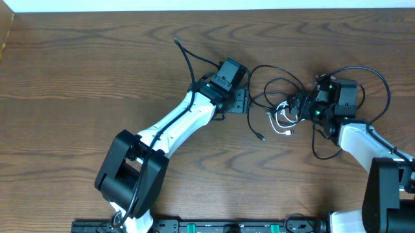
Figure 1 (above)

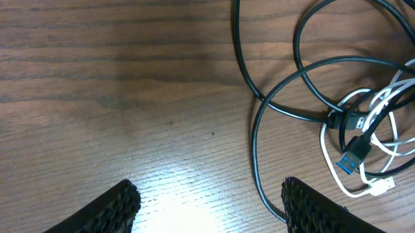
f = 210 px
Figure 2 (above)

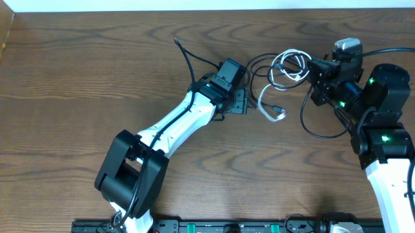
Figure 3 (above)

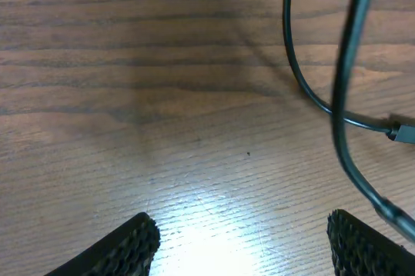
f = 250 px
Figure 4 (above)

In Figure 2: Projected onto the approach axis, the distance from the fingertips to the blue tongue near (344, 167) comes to 6.9 centimeters.
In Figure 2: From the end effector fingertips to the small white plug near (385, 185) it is 21.8 centimeters.
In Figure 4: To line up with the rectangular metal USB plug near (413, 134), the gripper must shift right.
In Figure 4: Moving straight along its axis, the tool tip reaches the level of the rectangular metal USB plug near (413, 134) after 10.1 centimeters.
